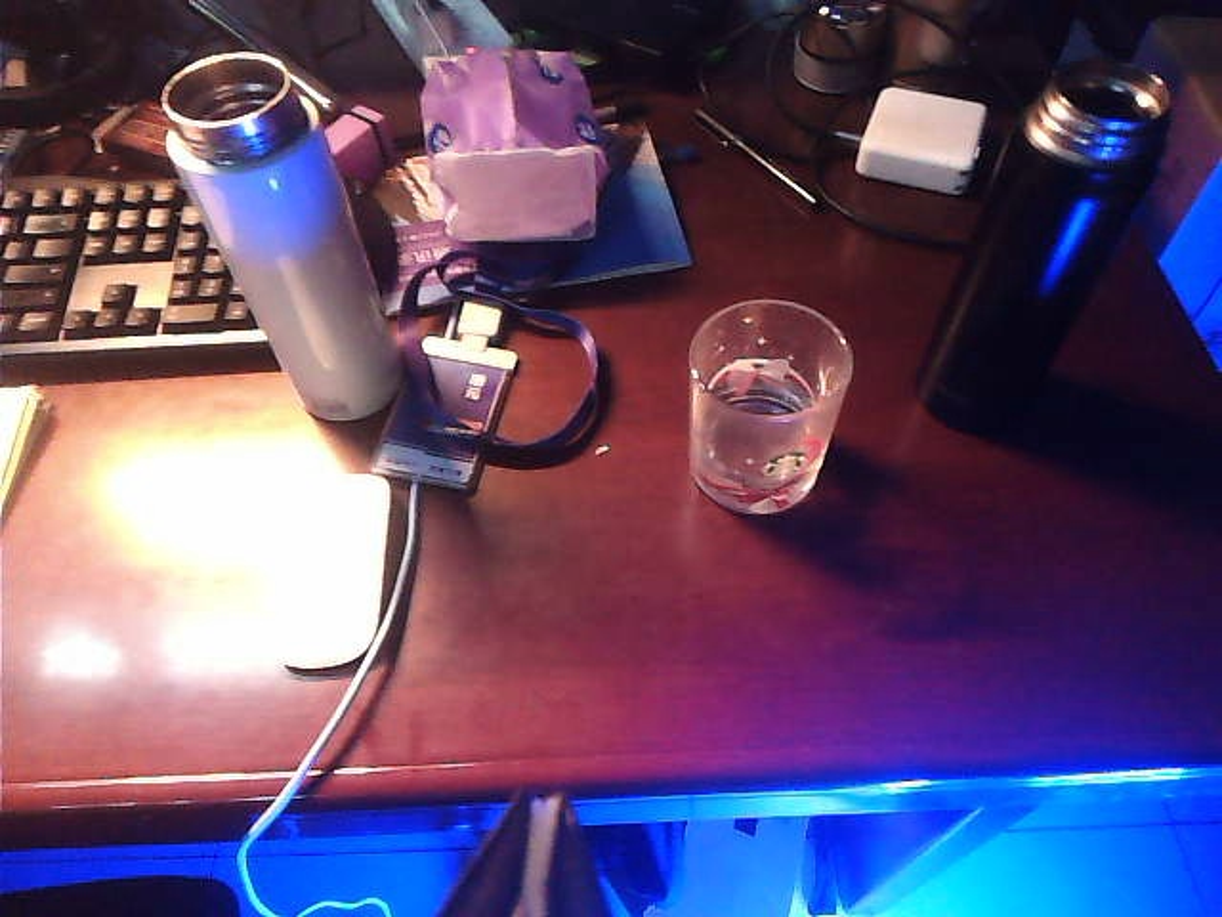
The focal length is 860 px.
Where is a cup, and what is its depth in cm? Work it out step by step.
Position in the image: (770, 363)
Edges: (771, 300), (771, 512)
Span in the image = 512 − 300 = 212 px
Actual span ≈ 11.3 cm
Depth = focal length × actual span ÷ span in the image = 860 × 11.3 ÷ 212 = 45.8 cm
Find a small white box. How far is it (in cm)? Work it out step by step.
Position in the image: (923, 134)
Edges: (868, 129), (978, 151)
Span in the image = √((978 − 868)² + (151 − 129)²) = 112 px
Actual span ≈ 7.7 cm
Depth = focal length × actual span ÷ span in the image = 860 × 7.7 ÷ 112 = 59.1 cm
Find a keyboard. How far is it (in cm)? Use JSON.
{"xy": [111, 266], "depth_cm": 55.8}
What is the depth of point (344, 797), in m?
0.40
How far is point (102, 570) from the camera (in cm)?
46.7
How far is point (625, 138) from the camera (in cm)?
64.4
